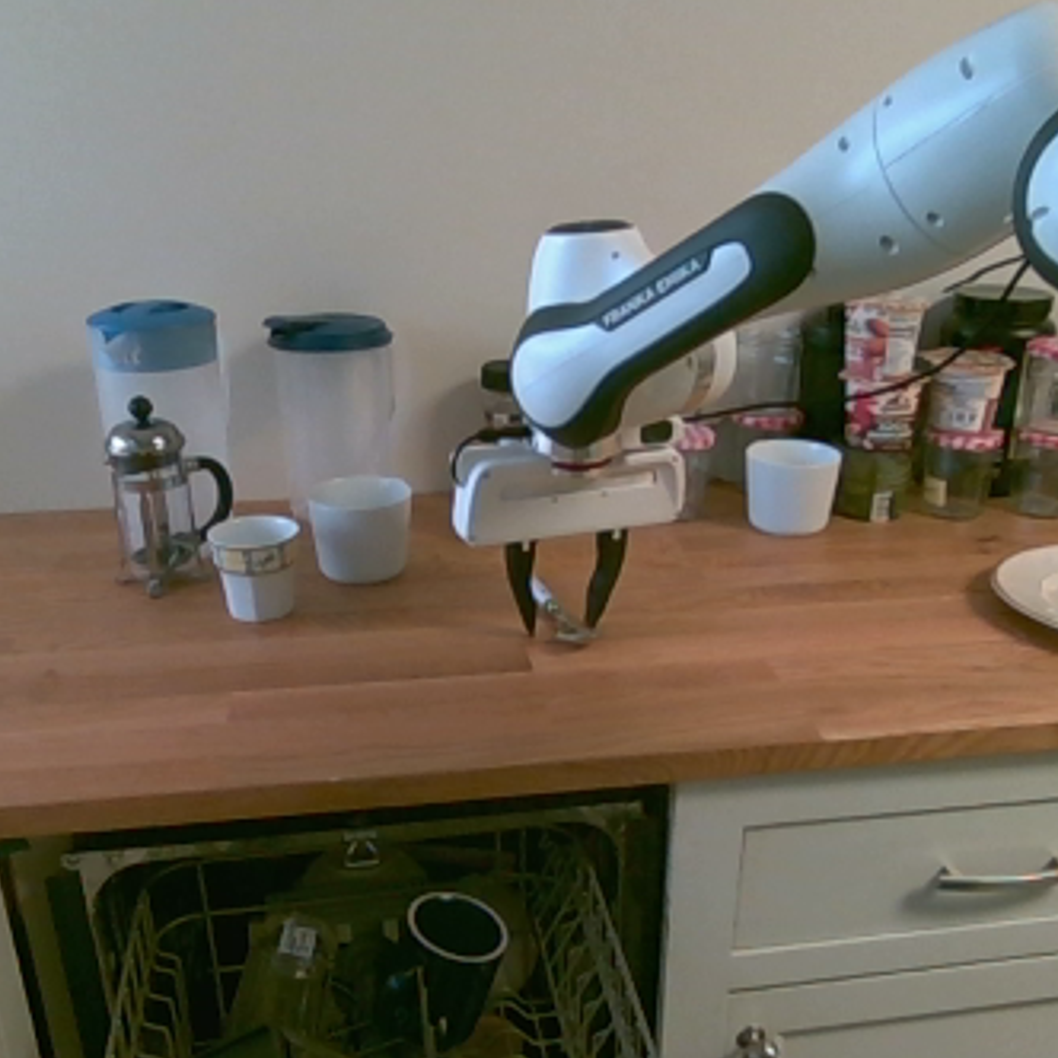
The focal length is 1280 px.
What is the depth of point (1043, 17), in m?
0.644
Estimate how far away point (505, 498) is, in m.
1.039
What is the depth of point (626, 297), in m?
0.810
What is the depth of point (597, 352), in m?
0.835
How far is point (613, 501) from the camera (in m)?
1.073
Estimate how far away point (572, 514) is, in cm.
106.5
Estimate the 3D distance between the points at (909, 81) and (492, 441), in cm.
42.5
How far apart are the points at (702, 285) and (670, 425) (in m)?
0.270
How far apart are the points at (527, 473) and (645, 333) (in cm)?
24.1
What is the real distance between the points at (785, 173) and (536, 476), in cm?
34.9
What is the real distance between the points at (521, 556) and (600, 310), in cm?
29.2
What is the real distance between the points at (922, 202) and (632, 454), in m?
0.380
